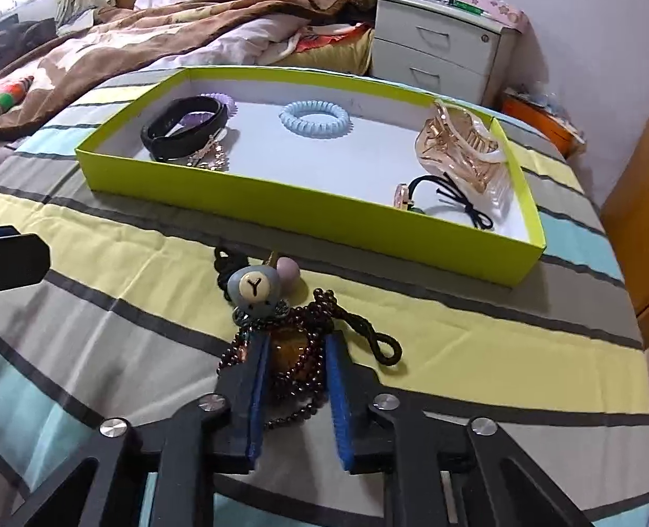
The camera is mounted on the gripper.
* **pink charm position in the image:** (402, 196)
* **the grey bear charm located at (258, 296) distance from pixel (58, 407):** 0.105 meters
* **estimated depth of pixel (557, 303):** 0.151 meters
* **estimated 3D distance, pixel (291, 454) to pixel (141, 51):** 0.837 meters
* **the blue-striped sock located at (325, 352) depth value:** can't see any blue-striped sock
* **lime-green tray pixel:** (297, 210)
